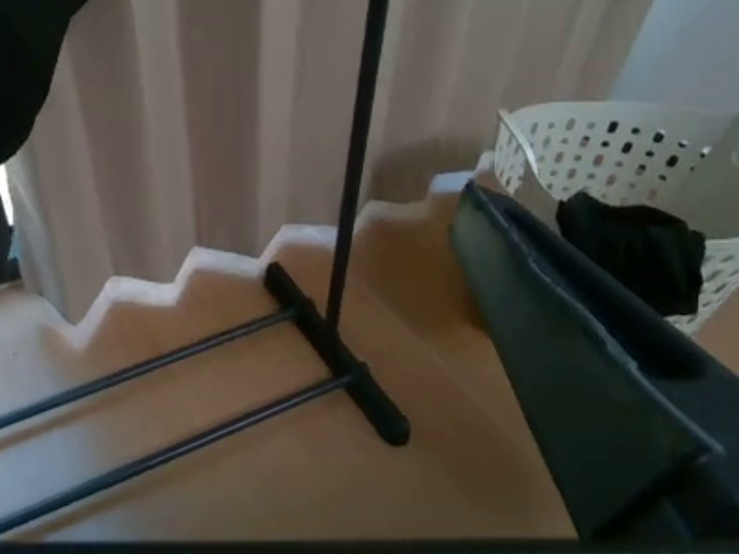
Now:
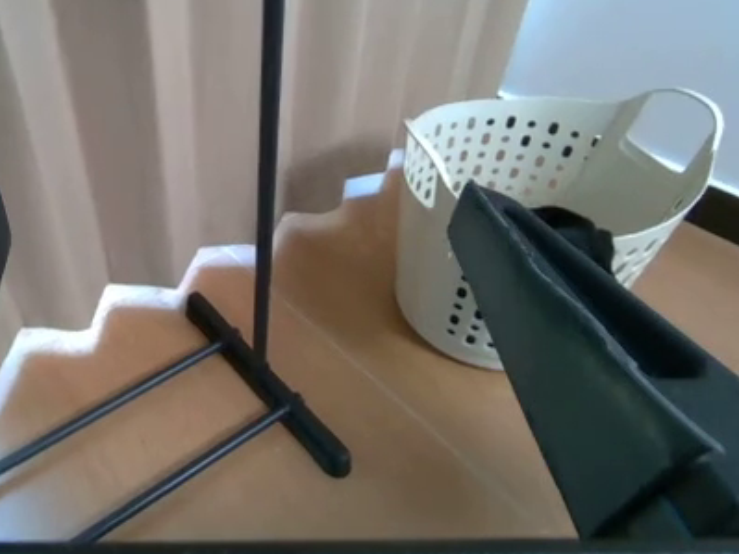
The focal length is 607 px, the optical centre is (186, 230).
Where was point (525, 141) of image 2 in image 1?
[626, 148]
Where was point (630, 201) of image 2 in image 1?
[738, 214]
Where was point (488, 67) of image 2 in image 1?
[598, 73]
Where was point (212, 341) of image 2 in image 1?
[285, 309]
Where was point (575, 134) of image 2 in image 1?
[682, 144]
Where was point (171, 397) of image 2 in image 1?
[242, 354]
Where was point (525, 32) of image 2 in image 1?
[642, 41]
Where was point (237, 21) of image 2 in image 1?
[345, 4]
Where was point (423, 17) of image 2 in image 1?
[532, 17]
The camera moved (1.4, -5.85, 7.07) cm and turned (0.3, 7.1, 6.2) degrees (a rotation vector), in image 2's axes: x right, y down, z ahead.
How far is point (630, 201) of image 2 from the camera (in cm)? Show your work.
In image 1: (738, 214)
Lens distortion: too large to triangulate
Depth: about 97.4 cm
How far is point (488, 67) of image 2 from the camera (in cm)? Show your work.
In image 1: (598, 73)
Lens distortion: small
With the camera's turn undone = (598, 73) rotated by (-0.3, -7.1, -6.2) degrees = (479, 51)
Shift in y = 51 - 67 = -16 px
Pixels from centre = 51 - 230 = -179 px
Depth = (focal length * move down - pixels from centre * move ahead) / shift = (607 * (-5.85) - (-179) * 7.07) / (-16) = (-3550.95 - (-1265.53)) / (-16) = -2285.42 / (-16) = 142.8 cm
